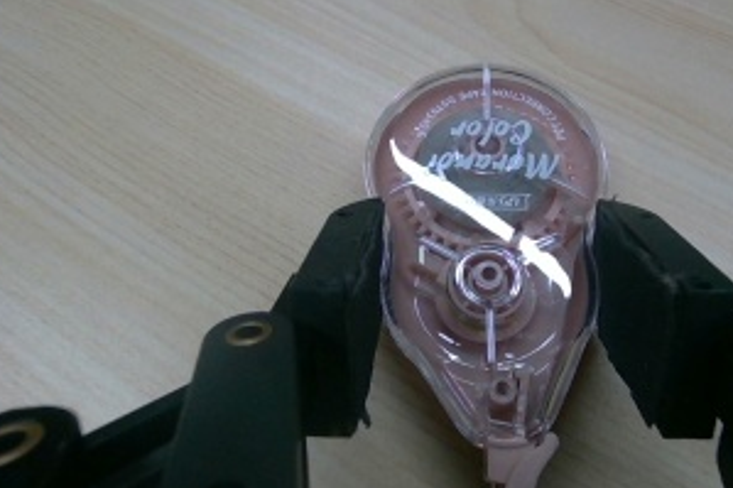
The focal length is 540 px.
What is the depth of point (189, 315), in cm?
11.6
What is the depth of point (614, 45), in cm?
15.2
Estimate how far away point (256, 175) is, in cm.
13.2
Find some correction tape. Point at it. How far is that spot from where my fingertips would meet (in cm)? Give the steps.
Where the fingertips would meet: pixel (485, 236), depth ≈ 11.2 cm
Correction tape: pixel (484, 165), depth ≈ 9.4 cm
Forward = object depth - fingertip depth = 9.4 - 11.2 = -1.8 cm
Right of the fingertips ≈ -0.2 cm
Down from the fingertips ≈ -1.4 cm
Straight-line distance = √(forward² + right² + down²) = √((-1.8)² + (-0.2)² + (-1.4)²) = 2.3 cm
